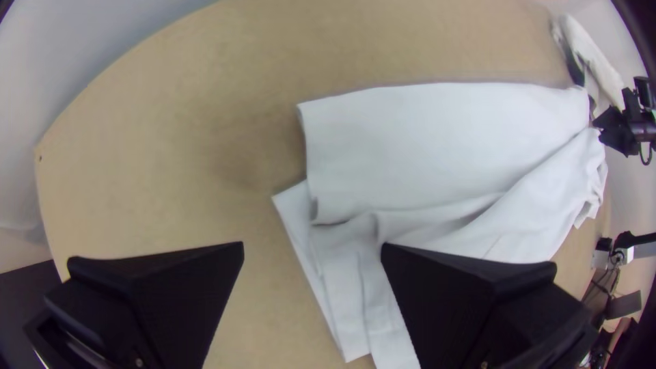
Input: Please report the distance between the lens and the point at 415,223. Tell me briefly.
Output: The distance between the lens and the point at 415,223 is 17.6 cm.
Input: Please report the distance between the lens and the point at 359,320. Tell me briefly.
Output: The distance between the lens and the point at 359,320 is 17.1 cm.
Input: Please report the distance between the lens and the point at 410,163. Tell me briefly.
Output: The distance between the lens and the point at 410,163 is 17.6 cm.
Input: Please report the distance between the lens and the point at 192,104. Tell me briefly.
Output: The distance between the lens and the point at 192,104 is 16.3 cm.
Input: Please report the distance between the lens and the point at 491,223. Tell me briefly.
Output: The distance between the lens and the point at 491,223 is 18.3 cm.
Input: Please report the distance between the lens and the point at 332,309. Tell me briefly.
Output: The distance between the lens and the point at 332,309 is 16.9 cm.
